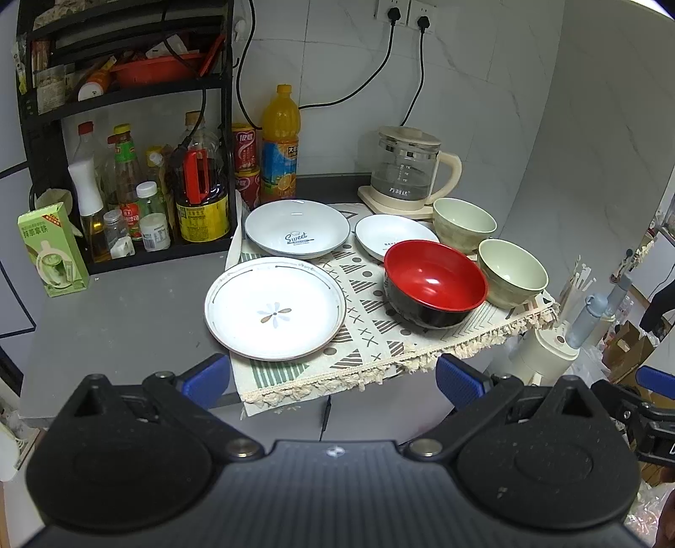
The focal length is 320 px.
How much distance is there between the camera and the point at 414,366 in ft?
1.503

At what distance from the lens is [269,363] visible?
0.394 meters

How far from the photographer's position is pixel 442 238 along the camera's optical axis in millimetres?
670

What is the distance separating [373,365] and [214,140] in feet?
1.488

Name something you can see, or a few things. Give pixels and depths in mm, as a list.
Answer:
- smaller plate (388,233): 674 mm
- patterned cloth (371,337): 451 mm

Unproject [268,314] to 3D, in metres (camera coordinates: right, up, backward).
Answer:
(-0.102, -0.049, -0.463)

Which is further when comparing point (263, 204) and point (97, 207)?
point (263, 204)

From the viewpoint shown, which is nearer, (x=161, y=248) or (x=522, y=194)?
(x=161, y=248)

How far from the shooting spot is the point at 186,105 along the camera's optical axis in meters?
0.538

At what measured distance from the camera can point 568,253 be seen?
1.000 meters

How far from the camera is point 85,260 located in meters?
0.471

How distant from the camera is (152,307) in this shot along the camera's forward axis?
1.480 ft

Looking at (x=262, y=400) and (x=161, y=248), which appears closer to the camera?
(x=262, y=400)

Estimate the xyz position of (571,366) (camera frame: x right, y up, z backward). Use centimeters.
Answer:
(91.6, -32.9, -94.4)

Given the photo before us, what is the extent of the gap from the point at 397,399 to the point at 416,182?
1.607 ft

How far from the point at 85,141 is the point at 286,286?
524 mm

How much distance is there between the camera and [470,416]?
0.237 feet

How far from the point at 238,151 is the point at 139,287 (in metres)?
0.350
